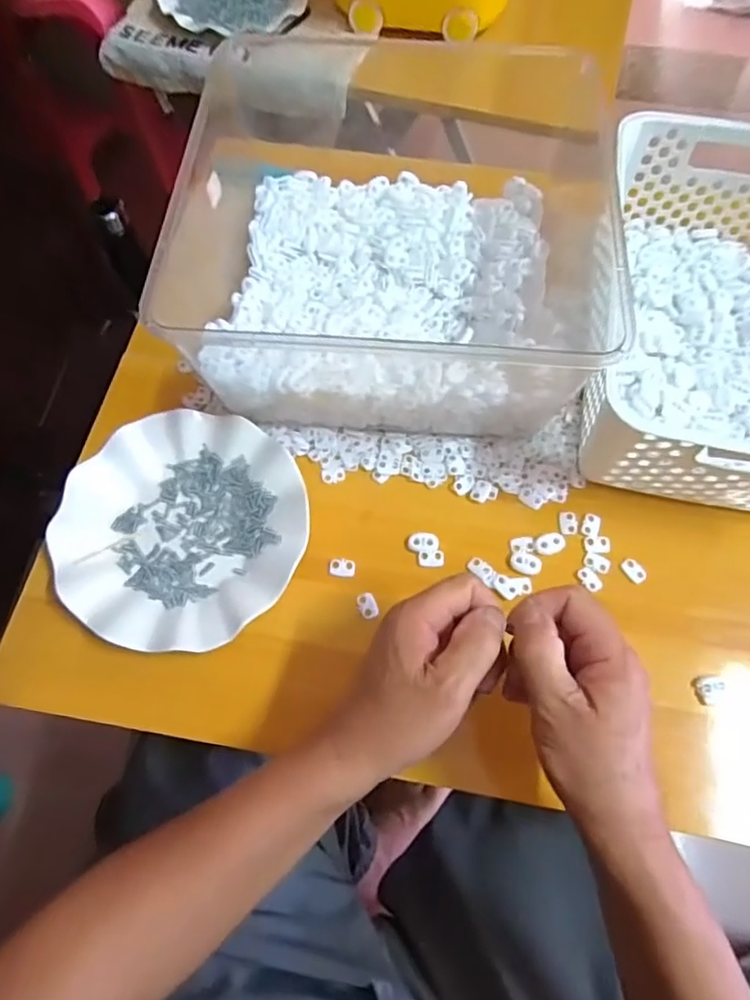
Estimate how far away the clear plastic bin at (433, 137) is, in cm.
47.1
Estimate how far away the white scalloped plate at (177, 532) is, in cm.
43.9
